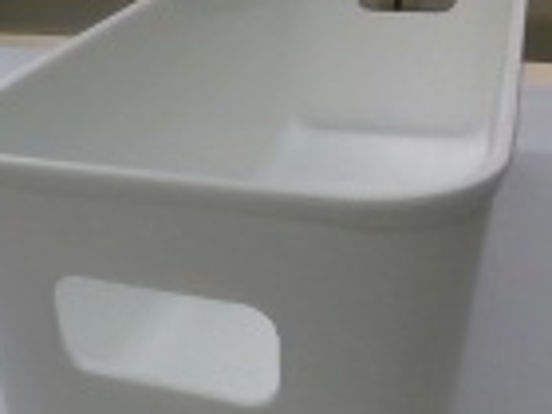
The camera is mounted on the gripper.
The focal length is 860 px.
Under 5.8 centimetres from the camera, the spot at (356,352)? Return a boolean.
false

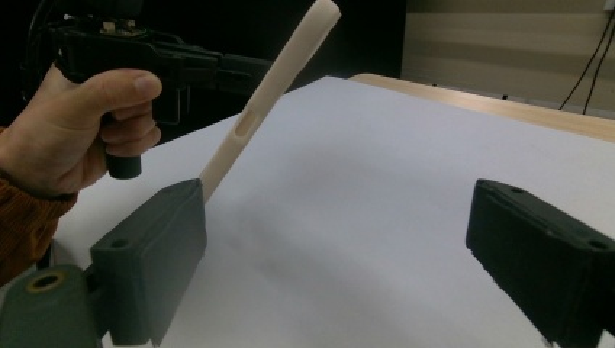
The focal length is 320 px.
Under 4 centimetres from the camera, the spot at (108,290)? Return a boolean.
false

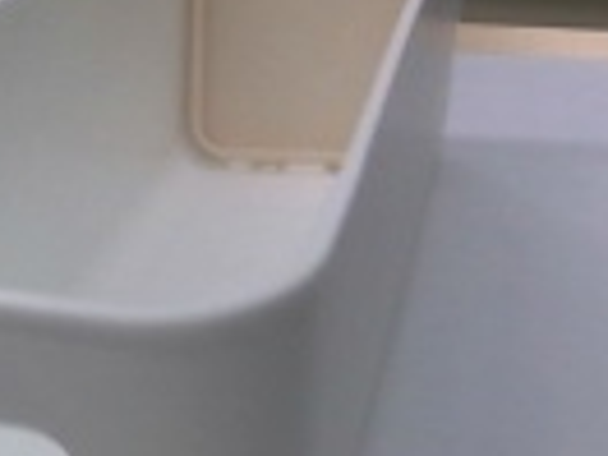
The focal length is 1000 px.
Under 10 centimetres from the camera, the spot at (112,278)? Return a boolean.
false

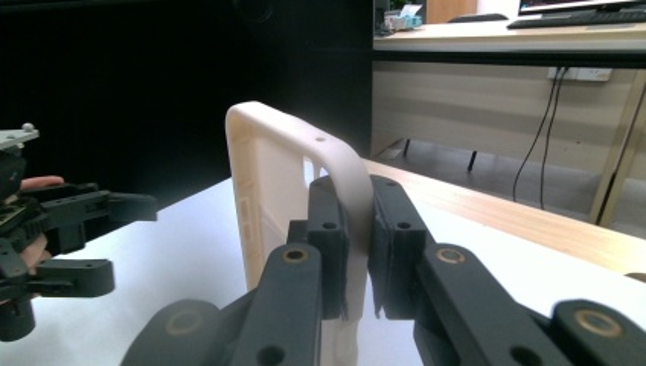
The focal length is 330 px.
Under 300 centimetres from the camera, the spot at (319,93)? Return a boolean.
true

